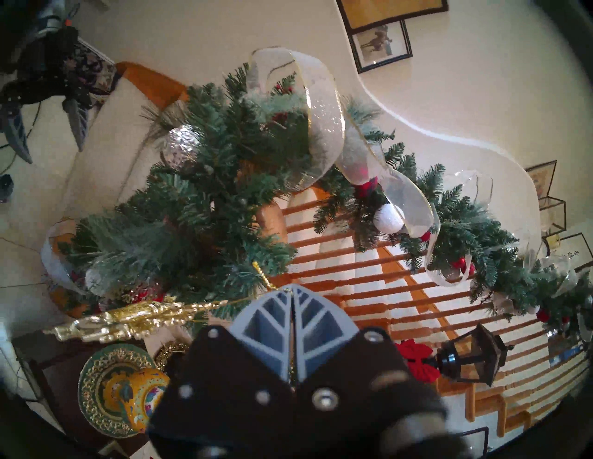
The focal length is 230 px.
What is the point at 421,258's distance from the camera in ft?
2.01

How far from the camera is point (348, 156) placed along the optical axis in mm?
349

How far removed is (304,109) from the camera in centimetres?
28.2

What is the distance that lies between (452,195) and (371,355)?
65.9 centimetres

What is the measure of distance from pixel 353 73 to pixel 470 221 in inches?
48.80

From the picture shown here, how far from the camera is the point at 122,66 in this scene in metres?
1.18

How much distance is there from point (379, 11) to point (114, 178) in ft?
5.88

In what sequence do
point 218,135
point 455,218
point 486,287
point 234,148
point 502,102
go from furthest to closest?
point 502,102 → point 486,287 → point 455,218 → point 234,148 → point 218,135

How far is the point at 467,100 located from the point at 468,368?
66.13 inches

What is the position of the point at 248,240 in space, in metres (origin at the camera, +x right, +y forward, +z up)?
(-0.057, 0.292, -0.017)

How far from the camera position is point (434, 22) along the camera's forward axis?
107.6cm

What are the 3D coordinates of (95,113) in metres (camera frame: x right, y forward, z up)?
(-1.214, 1.147, 0.699)

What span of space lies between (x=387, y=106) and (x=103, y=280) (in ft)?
5.89

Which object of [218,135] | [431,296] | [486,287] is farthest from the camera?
[431,296]

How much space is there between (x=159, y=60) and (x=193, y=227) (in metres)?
1.58

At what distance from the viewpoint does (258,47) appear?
3.983 feet

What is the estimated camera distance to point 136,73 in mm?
1250

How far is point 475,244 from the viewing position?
21.20 inches

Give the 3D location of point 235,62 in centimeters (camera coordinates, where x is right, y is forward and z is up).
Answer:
(-35.5, 129.1, 102.9)

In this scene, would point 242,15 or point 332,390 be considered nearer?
point 332,390

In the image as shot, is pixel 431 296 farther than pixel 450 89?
No

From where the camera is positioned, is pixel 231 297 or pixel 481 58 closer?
pixel 231 297

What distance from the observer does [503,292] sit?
24.61 inches
